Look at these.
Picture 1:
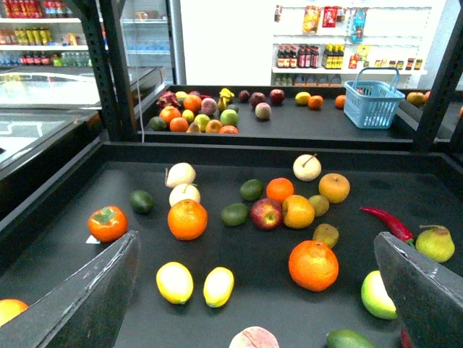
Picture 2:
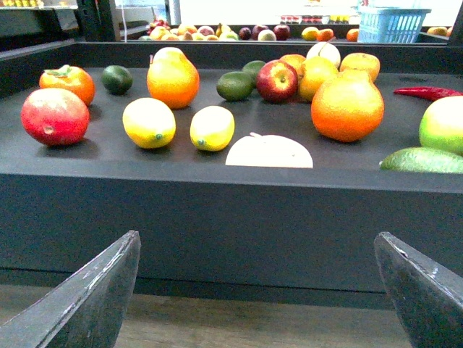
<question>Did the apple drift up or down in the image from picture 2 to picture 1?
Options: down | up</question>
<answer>down</answer>
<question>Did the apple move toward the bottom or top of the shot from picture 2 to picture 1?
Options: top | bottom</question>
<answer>bottom</answer>
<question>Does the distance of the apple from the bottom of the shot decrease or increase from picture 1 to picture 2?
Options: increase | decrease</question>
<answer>increase</answer>
